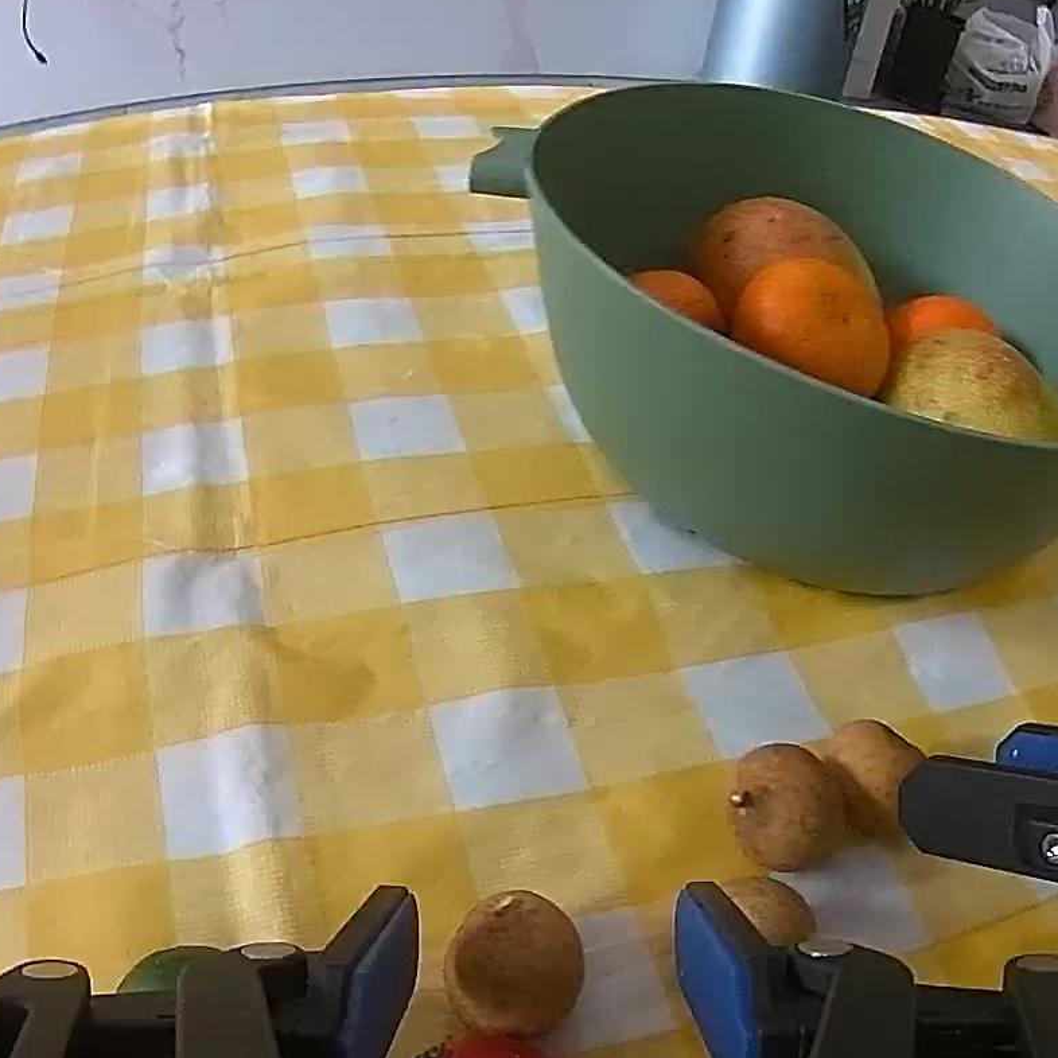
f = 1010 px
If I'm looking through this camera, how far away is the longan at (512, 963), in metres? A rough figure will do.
about 0.17 metres
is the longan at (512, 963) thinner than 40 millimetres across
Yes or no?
yes
